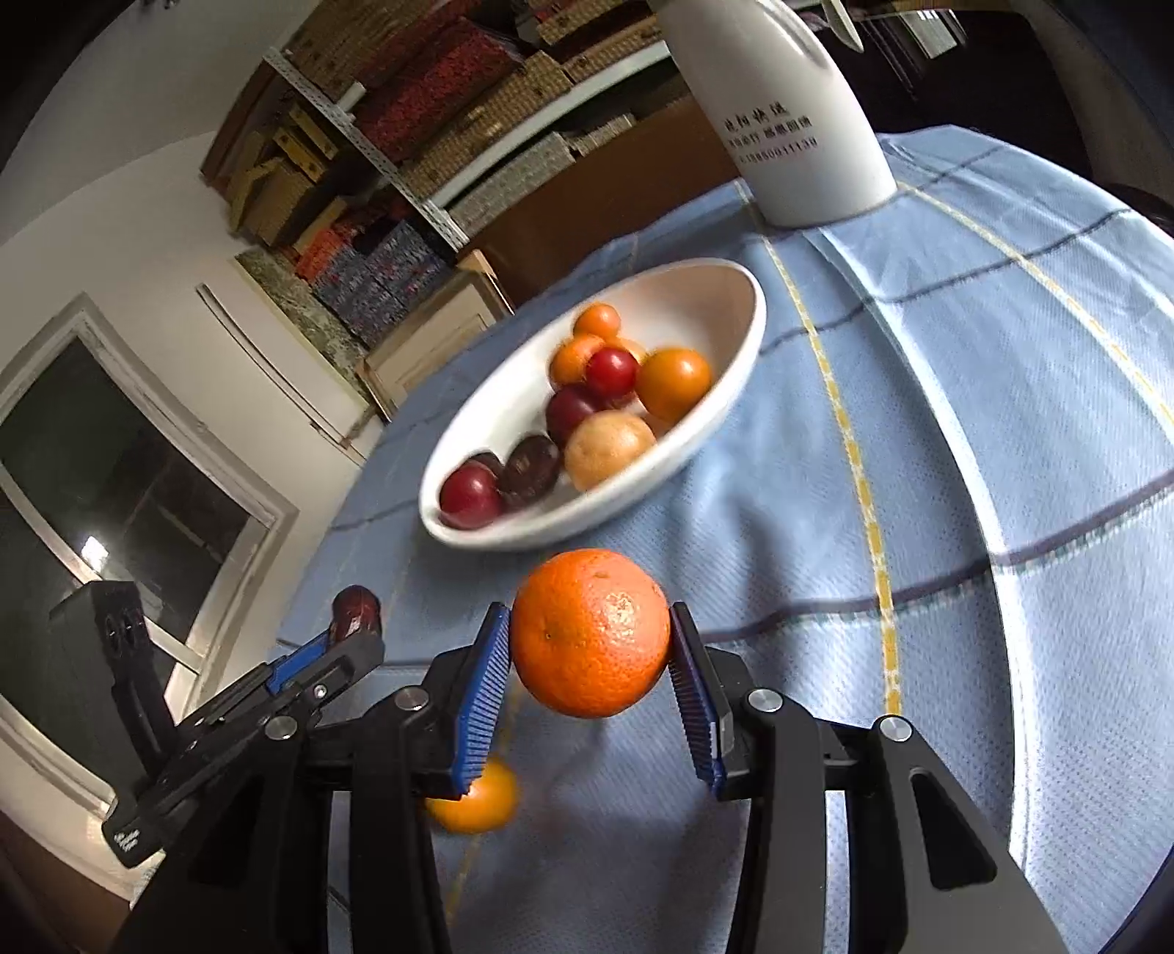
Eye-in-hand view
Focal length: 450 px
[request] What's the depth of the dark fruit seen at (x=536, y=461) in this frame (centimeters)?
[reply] ~24.7 cm
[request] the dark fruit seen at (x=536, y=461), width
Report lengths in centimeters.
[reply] ~4.4 cm
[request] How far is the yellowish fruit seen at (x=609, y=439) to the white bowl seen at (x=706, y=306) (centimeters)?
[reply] ~14.8 cm
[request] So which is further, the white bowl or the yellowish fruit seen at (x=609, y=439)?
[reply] The white bowl
